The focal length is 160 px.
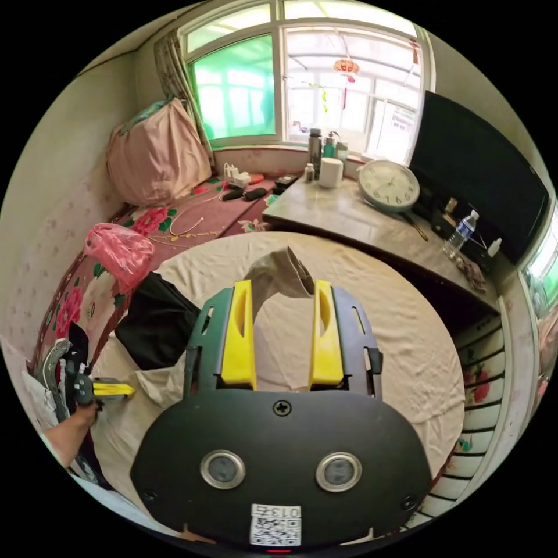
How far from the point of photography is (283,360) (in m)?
0.365

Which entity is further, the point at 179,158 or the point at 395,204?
the point at 179,158

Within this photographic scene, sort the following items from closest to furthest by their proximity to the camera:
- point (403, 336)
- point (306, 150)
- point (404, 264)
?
1. point (403, 336)
2. point (404, 264)
3. point (306, 150)

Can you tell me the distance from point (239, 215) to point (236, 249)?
358 millimetres

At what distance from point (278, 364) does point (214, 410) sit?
35.3cm

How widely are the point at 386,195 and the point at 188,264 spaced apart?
0.946 metres

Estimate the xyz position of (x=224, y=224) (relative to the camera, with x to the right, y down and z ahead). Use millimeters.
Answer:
(-289, -306, 787)

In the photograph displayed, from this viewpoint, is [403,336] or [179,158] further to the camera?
[179,158]

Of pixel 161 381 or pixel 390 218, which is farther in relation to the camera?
pixel 390 218

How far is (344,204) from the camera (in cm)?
68.9

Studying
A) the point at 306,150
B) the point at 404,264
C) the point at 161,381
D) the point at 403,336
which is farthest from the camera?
the point at 306,150

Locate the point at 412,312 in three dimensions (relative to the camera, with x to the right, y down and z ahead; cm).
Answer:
(42.6, 9.5, 41.5)

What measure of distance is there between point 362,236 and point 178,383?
728 millimetres

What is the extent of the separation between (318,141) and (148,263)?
115.6cm

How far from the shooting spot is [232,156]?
1117 millimetres

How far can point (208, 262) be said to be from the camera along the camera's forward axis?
0.540m

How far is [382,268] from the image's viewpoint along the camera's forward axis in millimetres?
512

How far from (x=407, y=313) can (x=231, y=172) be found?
4.276ft

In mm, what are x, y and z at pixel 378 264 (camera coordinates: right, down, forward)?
(357, -68, 523)

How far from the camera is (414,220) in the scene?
0.641 meters

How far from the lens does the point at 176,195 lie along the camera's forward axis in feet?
3.497

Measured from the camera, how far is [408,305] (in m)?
0.428

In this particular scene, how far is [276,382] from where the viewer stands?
33.7cm
